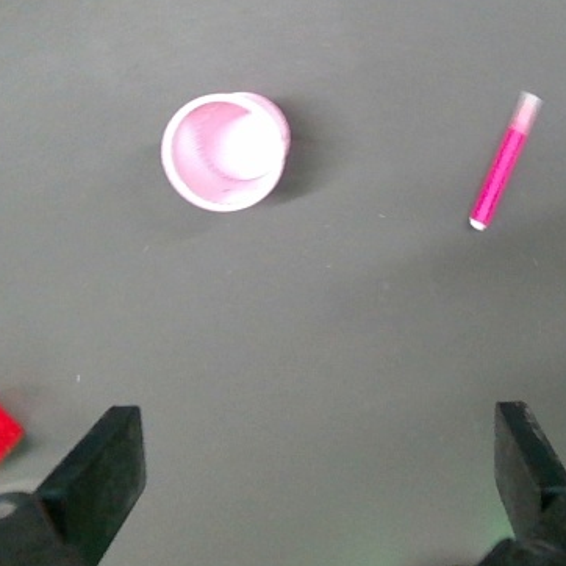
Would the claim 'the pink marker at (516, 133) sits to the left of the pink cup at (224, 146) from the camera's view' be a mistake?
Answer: yes
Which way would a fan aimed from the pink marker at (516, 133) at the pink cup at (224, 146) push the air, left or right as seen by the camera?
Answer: left
